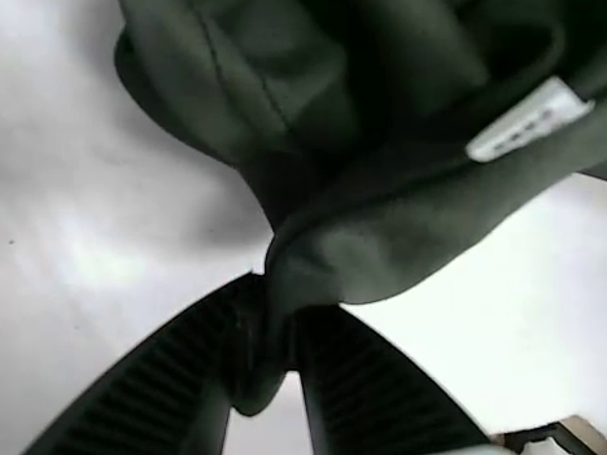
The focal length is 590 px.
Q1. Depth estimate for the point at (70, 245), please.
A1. 5.7 in

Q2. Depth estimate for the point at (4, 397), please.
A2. 6.8 in

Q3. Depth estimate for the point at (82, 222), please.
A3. 5.5 in

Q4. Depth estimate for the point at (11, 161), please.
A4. 5.1 in

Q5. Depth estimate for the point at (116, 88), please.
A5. 4.8 in

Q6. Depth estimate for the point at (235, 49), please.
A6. 4.4 in

